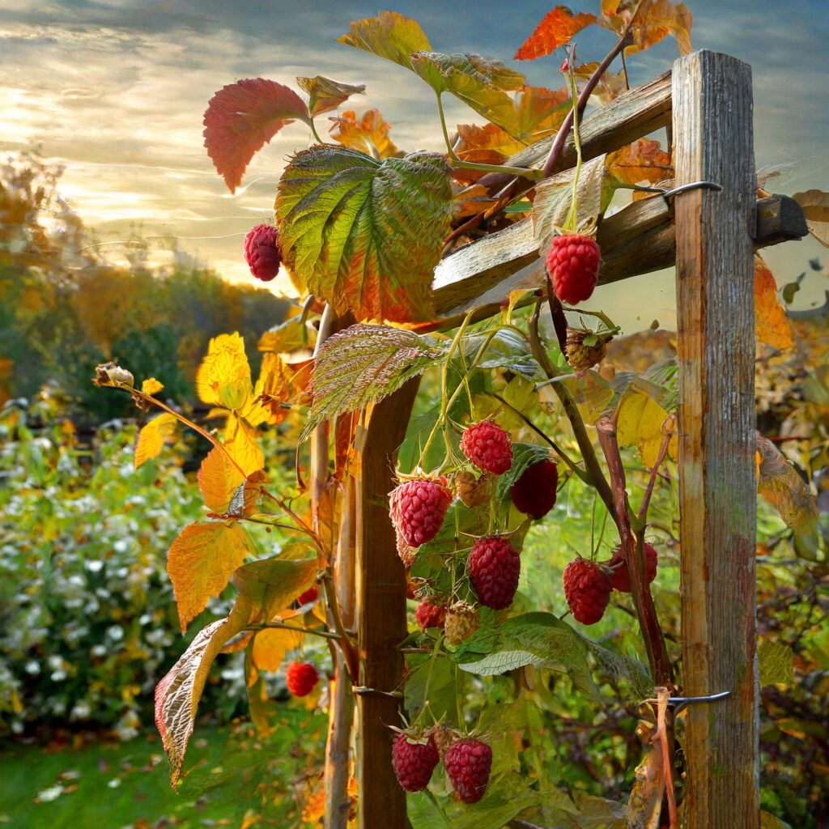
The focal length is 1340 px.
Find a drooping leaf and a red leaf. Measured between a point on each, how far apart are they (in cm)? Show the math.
Drooping leaf: pixel (192, 684), depth ≈ 43.6 cm
Red leaf: pixel (247, 123), depth ≈ 47.2 cm
Gap in the image plane ≈ 19.1 cm
Depth gap = 47.2 - 43.6 = 3.6 cm
Distance = √(gap in the image plane² + depth gap²) = √(19.1² + 3.6²) = 19.4 cm
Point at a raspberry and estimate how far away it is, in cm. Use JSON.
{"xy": [494, 571], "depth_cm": 40.1}
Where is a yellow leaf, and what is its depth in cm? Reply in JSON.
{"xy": [203, 564], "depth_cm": 49.0}
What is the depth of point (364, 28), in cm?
44.1
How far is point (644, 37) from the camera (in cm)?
44.7
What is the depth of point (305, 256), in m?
0.422
